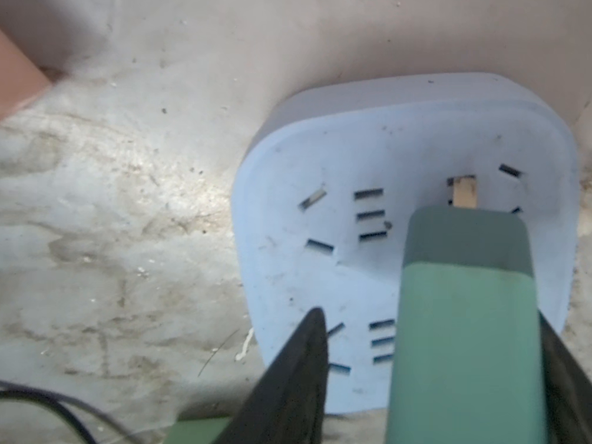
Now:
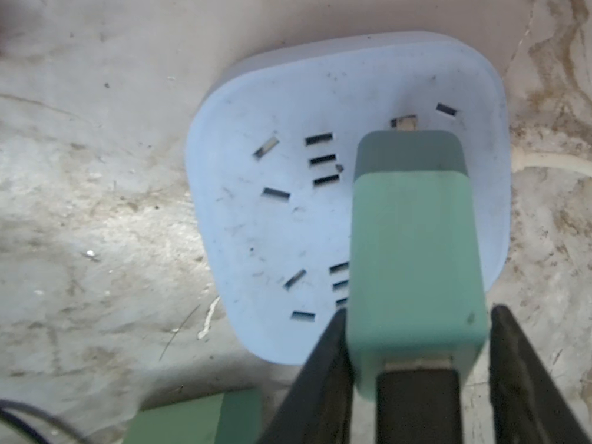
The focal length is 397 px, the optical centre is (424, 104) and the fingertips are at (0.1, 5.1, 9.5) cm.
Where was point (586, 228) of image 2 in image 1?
out of view
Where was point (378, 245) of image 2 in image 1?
[425, 346]
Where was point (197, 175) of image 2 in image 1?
[241, 221]
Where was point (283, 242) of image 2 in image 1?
[324, 295]
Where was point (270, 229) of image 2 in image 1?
[311, 280]
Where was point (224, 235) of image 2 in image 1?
[265, 282]
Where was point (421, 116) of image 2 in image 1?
[481, 177]
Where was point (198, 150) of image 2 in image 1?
[244, 196]
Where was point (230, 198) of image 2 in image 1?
[272, 246]
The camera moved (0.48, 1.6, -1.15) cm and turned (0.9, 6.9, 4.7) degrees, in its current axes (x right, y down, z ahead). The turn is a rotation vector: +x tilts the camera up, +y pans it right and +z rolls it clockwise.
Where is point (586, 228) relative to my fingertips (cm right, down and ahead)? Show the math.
Match in image 1: out of view, so can't triangulate
Depth by eye ≈ 19.6 cm
Right of the camera ≈ 8.0 cm
Down from the camera ≈ 5.7 cm
From the fingertips = (right, down, depth) - fingertips = (8.0, 5.7, 19.6) - (0.1, 5.1, 9.5) = (7.9, 0.6, 10.1) cm
Would closing now pinch that exact spot? no
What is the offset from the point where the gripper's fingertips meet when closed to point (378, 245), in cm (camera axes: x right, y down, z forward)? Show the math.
Match in image 1: (425, 346)
Lens distortion: small
Without the rotation = (425, 346) rotated by (-0.9, -6.9, -4.7) degrees = (397, 357)
Disparity in y = 357 - 245 = 112 px
Pixels from centre = 357 - 104 = 253 px
Depth = (focal length × move down - pixels from centre × move ahead) / disparity = (397 × 1.6 - 253 × (-1.15)) / 112 = (635.2 - (-290.95)) / 112 = 926.15 / 112 = 8.3 cm
Right of the camera = (x - centre x) × depth / focal length = (378 - 424) × 8.3 / 397 = -1.0 cm
Down from the camera = (y - centre y) × depth / focal length = (245 - 104) × 8.3 / 397 = 2.9 cm
From the fingertips = (right, down, depth) - fingertips = (-1.0, 2.9, 8.3) - (0.1, 5.1, 9.5) = (-1.1, -2.2, -1.2) cm
Would closing now pinch that exact spot? no
